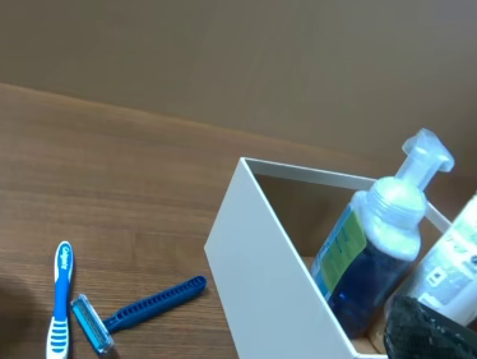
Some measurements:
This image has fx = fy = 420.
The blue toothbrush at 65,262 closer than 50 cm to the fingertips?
yes
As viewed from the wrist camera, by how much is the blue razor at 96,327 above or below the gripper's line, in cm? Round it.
down by 14 cm
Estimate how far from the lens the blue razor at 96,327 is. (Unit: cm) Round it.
27 cm
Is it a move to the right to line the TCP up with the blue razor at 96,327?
no
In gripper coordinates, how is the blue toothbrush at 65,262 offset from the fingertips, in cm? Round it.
left by 10 cm, down by 13 cm, forward by 18 cm
